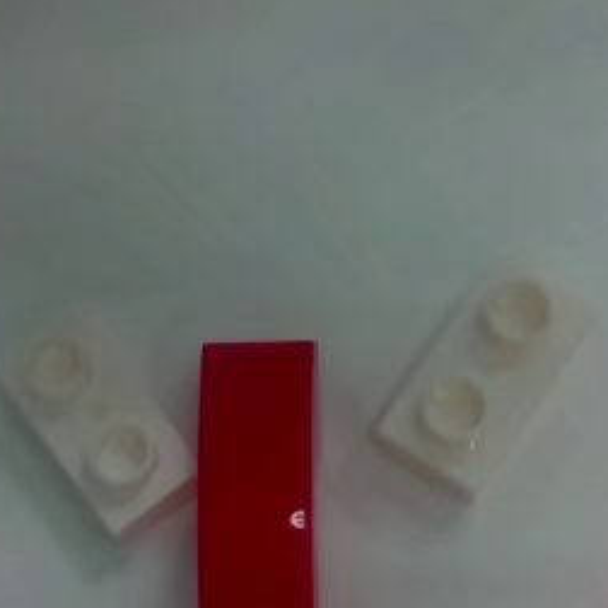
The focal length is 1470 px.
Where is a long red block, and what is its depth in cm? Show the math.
Pixel: (256, 384)
Endpoints: (199, 519), (312, 519)
Size in pixels = 312 - 199 = 113 px
Real size ≈ 1.5 cm
Distance = focal length * real size / size in pixels = 1470 * 1.5 / 113 = 19.5 cm
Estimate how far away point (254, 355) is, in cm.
19.7
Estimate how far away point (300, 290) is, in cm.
21.1
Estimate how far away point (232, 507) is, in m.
0.193
